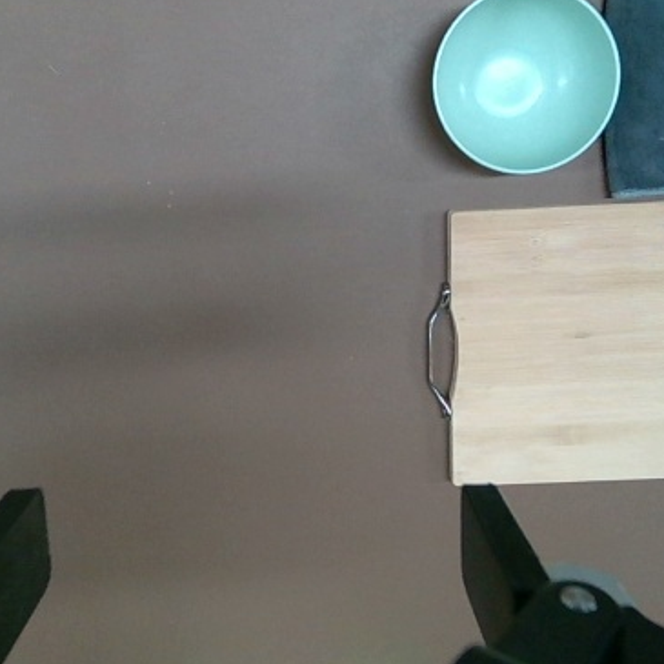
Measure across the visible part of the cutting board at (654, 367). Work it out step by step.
True span ≈ 23.6 cm
Edges: (649, 203), (658, 478)
Span in pixels = √((658 - 649)² + (478 - 203)²) = 275 px
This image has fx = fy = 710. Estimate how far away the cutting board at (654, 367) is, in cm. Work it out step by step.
Depth = focal length × true span / span in pixels = 710 × 23.6 / 275 = 60.9 cm
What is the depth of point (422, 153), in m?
0.561
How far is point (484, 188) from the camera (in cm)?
56.6
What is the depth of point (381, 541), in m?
0.620
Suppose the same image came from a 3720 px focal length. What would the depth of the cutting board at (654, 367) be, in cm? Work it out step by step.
Depth = focal length × true span / span in pixels = 3720 × 23.6 / 275 = 319.2 cm
